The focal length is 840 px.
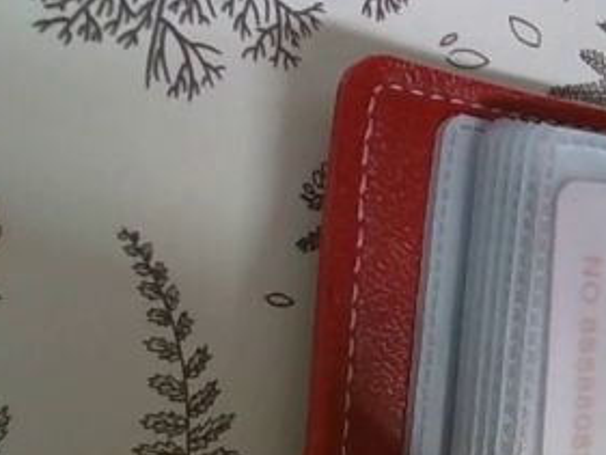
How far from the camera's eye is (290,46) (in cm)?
9.9

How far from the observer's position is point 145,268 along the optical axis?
9.3 centimetres

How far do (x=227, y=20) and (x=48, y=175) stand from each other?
0.026m

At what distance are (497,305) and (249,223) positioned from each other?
0.029m

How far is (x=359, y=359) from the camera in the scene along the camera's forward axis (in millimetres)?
93

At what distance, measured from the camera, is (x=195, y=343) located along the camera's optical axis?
0.094 metres

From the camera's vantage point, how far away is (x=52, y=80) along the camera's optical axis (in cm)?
9.1

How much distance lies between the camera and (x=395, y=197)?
0.309 feet

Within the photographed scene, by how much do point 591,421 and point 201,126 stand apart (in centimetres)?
5.6

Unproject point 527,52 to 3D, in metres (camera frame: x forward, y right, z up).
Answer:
(0.111, 0.030, 0.024)

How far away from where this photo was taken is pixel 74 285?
0.297ft

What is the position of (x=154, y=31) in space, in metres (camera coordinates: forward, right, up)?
(0.094, -0.016, 0.021)

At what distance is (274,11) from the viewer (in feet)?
0.325

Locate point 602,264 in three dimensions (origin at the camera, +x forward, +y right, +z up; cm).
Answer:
(9.4, 3.5, -0.4)

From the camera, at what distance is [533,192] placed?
9.2cm

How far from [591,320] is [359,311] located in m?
0.027

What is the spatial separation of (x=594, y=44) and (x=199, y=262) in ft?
0.208
